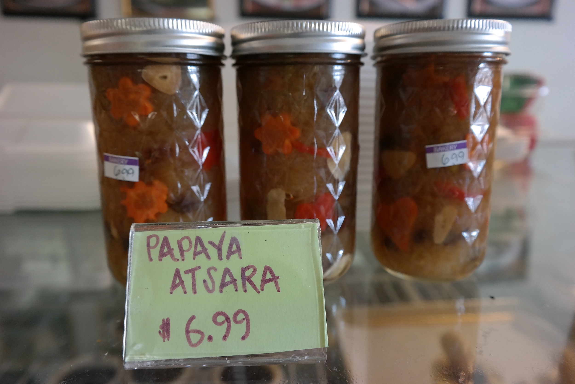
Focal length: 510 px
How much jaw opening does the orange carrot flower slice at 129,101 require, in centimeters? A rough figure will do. Somewhere near 2 cm.
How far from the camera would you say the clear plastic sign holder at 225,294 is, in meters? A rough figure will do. The depth is 0.22 m.
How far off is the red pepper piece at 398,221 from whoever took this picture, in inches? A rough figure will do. Close to 11 in.
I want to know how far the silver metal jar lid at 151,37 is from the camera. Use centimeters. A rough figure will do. About 24 cm from the camera.
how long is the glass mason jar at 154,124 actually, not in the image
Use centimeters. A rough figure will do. around 14 cm
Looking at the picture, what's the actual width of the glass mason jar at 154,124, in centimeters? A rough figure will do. Around 6 cm, I'd say.
